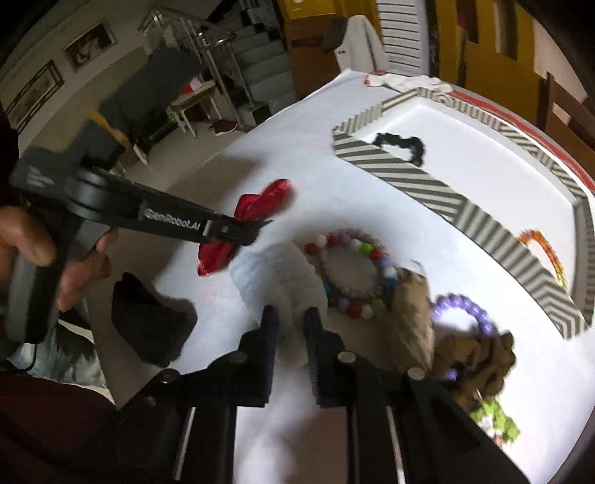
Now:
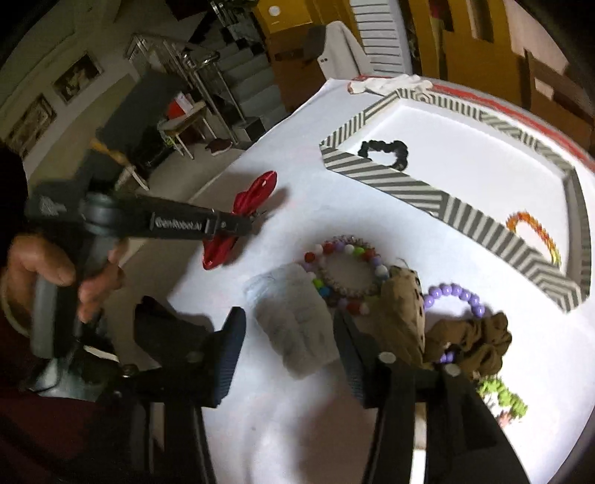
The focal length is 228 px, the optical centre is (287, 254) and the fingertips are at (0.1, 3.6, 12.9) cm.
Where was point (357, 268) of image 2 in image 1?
[363, 267]
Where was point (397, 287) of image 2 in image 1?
[409, 293]
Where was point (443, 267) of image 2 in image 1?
[453, 276]
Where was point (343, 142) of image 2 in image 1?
[357, 130]
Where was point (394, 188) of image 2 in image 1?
[409, 185]
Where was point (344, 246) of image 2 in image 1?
[350, 240]
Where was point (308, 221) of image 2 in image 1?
[313, 210]
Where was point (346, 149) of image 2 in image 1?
[360, 137]
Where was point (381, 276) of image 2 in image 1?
[389, 278]
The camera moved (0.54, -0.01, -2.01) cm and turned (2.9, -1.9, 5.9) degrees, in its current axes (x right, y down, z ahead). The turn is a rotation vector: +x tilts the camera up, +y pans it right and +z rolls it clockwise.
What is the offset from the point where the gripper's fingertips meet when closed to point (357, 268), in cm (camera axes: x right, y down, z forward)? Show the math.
Match in image 1: (363, 267)
Lens distortion: small
With the camera's turn undone = (363, 267) rotated by (-2.9, 1.9, -5.9) degrees = (373, 270)
Disparity in x = 373 - 357 = 16 px
Pixels from centre = 373 - 287 = 86 px
Depth = (focal length * move right - pixels from centre * move ahead) / disparity = (228 * 0.54 - 86 * (-2.01)) / 16 = (123.12 - (-172.86)) / 16 = 295.98 / 16 = 18.5 cm
Right of the camera ≈ 5.9 cm
Down from the camera ≈ 1.2 cm
From the fingertips = (right, down, depth) - fingertips = (5.9, 1.2, 18.5) - (0.1, 3.6, 12.9) = (5.8, -2.4, 5.6) cm
Is that point where the fingertips would close? no
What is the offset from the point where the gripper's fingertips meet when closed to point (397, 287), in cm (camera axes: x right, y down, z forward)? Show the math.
Match in image 1: (409, 293)
Lens distortion: too large to triangulate
Depth ≈ 12.5 cm
Right of the camera ≈ 6.6 cm
Down from the camera ≈ 2.0 cm
From the fingertips = (right, down, depth) - fingertips = (6.6, 2.0, 12.5) - (0.1, 3.6, 12.9) = (6.5, -1.6, -0.4) cm
Is that point where the fingertips would close? no
